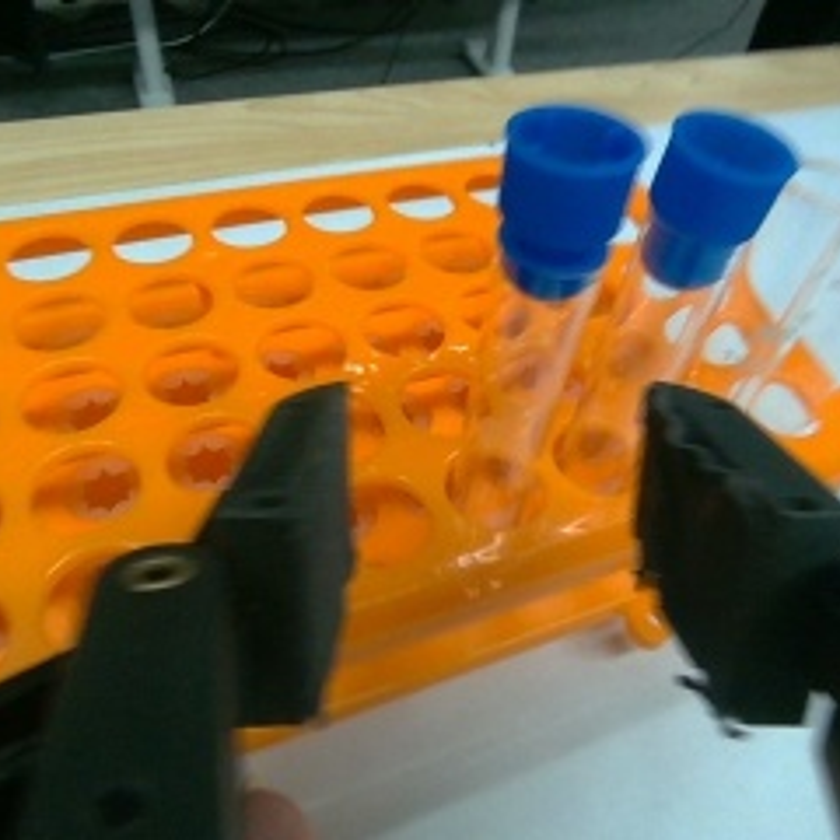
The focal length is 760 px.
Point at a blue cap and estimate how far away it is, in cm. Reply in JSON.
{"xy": [572, 152], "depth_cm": 8.9}
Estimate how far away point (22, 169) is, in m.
0.305
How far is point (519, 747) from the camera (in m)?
0.156
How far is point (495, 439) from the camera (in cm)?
12.2
